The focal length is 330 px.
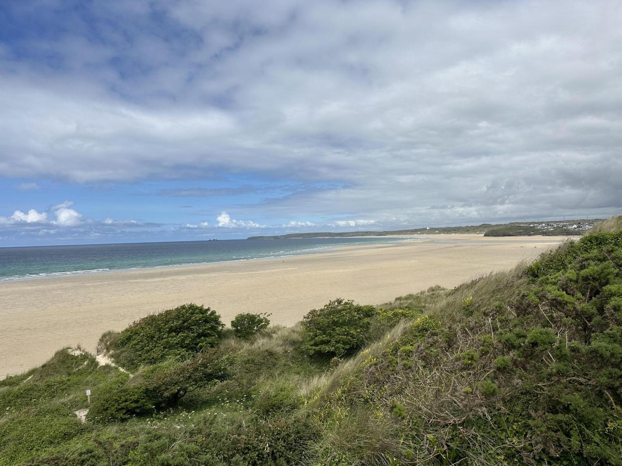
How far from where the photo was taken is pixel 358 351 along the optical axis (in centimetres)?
711

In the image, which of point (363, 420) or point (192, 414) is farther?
point (192, 414)

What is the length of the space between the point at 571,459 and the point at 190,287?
924 inches

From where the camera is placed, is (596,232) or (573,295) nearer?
(573,295)

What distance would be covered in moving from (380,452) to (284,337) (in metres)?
5.44

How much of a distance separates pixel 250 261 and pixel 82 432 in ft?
141

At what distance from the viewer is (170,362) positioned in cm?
681

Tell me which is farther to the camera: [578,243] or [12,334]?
[12,334]

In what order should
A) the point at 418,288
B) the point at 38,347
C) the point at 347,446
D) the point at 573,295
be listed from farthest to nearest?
the point at 418,288 → the point at 38,347 → the point at 573,295 → the point at 347,446

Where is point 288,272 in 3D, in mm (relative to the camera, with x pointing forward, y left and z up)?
(29688, 2020, -3603)

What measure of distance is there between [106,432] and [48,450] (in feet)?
1.81

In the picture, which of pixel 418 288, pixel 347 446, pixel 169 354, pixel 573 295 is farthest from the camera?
pixel 418 288

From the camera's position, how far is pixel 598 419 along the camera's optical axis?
2559 millimetres

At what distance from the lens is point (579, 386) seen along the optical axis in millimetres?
2854

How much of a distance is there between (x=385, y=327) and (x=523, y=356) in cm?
444

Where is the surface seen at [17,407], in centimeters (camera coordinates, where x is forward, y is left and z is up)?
(545, 489, -291)

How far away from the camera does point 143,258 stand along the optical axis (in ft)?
205

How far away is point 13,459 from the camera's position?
141 inches

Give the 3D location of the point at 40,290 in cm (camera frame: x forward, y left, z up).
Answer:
(2555, 2114, -453)

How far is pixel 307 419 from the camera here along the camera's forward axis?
3873 mm

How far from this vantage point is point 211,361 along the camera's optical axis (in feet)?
18.8

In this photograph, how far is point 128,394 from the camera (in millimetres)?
4895

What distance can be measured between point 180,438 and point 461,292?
6551 mm
